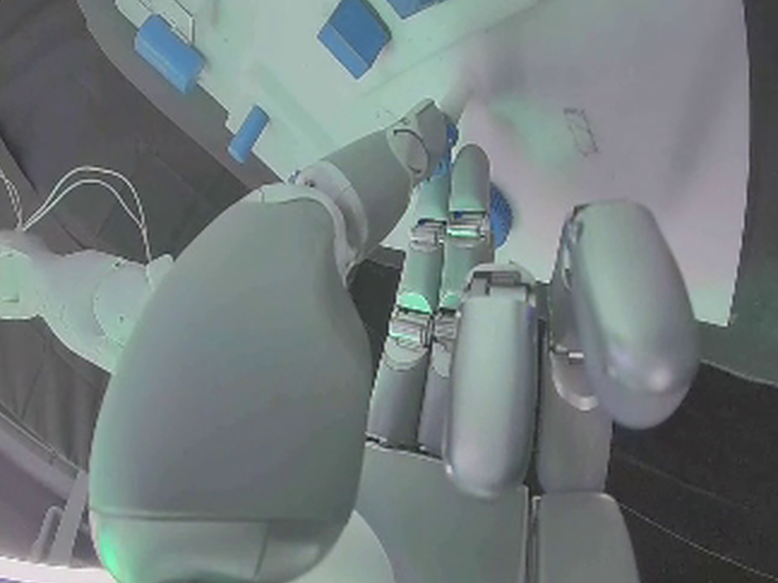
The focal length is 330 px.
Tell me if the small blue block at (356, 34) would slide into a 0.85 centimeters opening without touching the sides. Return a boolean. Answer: false
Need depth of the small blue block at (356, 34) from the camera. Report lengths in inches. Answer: about 4.2 inches
